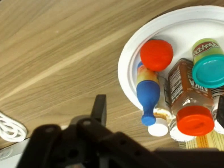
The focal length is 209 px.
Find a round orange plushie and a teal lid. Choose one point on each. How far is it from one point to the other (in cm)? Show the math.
Round orange plushie: pixel (156, 55), depth ≈ 27.0 cm
Teal lid: pixel (213, 70), depth ≈ 25.0 cm
Offset across the image ≈ 6.9 cm
Depth offset = 27.0 - 25.0 = 2.0 cm
Straight-line distance = √(offset across the image² + depth offset²) = √(6.9² + 2.0²) = 7.2 cm
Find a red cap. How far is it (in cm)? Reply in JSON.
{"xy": [195, 120], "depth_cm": 24.0}
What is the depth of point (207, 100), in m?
0.25
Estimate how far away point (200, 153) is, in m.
0.09
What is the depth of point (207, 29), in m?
0.28
